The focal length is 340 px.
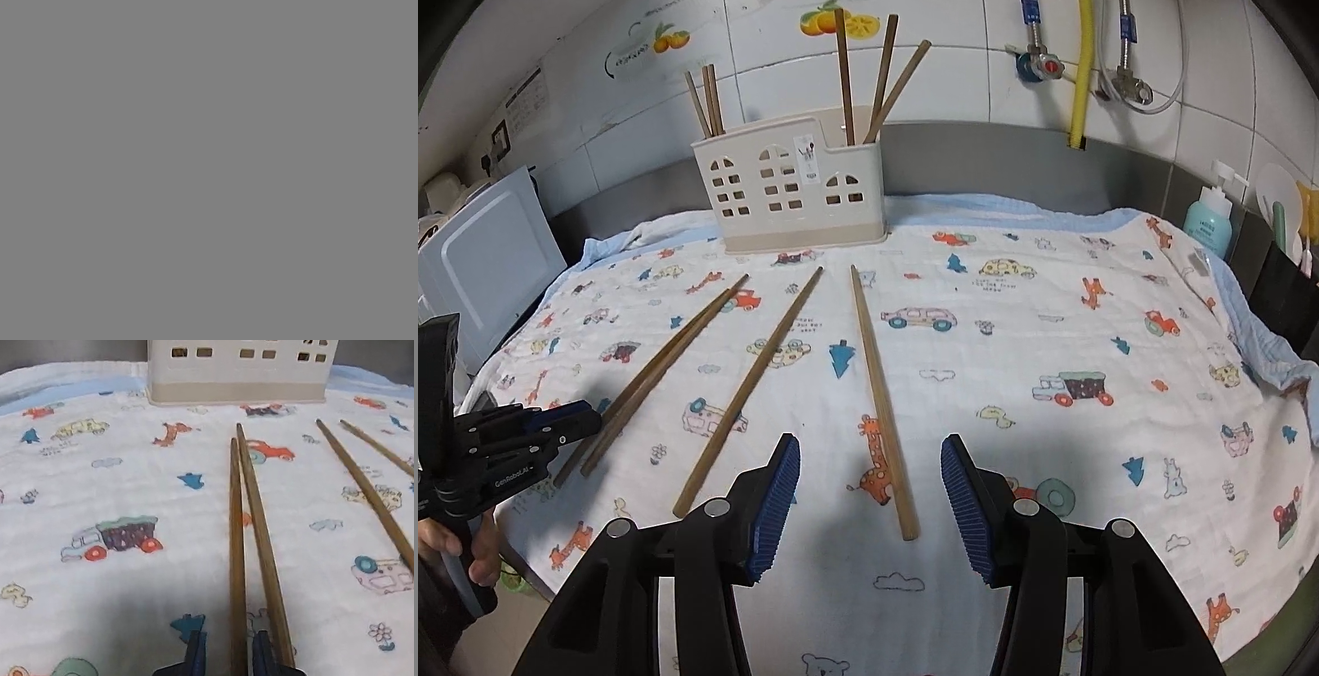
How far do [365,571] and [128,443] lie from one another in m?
0.188

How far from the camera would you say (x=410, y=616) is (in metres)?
0.142

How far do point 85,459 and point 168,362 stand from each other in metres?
0.120

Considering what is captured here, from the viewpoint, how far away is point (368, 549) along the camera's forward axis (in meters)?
0.178

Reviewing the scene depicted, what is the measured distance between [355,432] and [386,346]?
30.0 cm

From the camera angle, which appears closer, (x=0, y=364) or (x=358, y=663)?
(x=358, y=663)

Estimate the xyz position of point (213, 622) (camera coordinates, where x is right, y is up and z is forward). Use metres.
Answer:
(0.003, -0.049, 0.139)

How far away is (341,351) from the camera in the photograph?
1.460 feet

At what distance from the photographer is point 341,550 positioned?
6.92 inches

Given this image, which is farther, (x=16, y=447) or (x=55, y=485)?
(x=16, y=447)

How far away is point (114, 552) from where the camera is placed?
0.547 ft

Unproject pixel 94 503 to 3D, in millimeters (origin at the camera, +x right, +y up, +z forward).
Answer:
(-67, 4, 195)

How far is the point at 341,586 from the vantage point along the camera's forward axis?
0.515ft

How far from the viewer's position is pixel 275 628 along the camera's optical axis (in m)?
0.136

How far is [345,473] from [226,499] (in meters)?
0.099

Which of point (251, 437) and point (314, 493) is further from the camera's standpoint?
point (251, 437)

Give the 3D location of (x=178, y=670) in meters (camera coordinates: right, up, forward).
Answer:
(-0.009, -0.046, 0.088)

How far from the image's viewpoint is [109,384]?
345 mm

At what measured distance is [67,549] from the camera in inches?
6.55

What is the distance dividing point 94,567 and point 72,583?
14 millimetres

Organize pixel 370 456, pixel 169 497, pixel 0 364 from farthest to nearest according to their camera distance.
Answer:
1. pixel 0 364
2. pixel 370 456
3. pixel 169 497

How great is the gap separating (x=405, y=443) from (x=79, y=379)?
1.158 feet

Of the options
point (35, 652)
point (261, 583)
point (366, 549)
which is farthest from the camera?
point (366, 549)
